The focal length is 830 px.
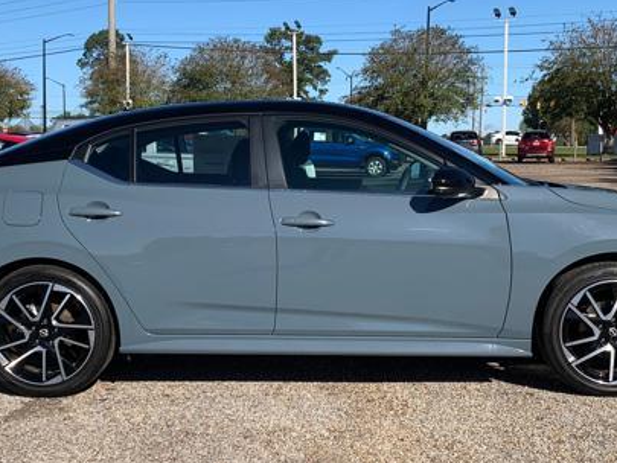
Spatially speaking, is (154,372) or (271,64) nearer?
(154,372)

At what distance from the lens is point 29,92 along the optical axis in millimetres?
66896

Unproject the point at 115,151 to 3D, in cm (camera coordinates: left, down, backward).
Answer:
(106, -44, -458)

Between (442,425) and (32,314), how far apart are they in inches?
87.4

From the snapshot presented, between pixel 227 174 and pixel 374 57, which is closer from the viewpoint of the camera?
pixel 227 174

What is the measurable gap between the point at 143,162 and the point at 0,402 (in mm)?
1508

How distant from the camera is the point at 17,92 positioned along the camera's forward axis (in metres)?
65.5

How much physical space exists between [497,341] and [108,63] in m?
49.8

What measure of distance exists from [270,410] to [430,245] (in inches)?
47.0

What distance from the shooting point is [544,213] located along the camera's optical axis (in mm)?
4383

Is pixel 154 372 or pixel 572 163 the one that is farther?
pixel 572 163

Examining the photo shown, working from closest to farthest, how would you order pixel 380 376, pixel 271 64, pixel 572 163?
pixel 380 376
pixel 572 163
pixel 271 64

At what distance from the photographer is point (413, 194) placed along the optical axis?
4.42 metres

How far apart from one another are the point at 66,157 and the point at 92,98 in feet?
167

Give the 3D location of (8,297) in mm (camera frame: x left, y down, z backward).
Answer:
(1600, 353, -4442)

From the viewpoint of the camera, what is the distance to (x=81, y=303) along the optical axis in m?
4.42

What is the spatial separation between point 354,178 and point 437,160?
0.46 m

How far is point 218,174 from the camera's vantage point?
4.52 meters

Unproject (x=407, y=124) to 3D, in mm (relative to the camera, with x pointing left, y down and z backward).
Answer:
(-562, -610, -4748)

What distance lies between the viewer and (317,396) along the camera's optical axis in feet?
15.0

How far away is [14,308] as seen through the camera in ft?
14.6

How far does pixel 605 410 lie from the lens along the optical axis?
14.1 feet

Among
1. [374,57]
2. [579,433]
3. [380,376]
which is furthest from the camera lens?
[374,57]
